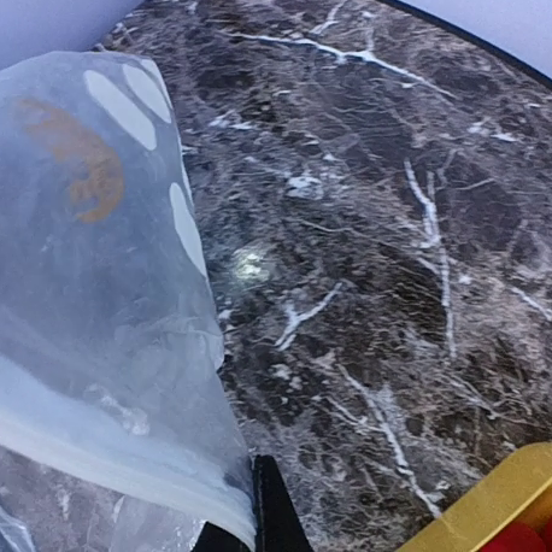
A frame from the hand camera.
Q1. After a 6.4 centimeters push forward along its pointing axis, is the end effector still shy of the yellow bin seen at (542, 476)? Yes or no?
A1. No

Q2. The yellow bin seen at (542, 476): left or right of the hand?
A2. I'd say right.

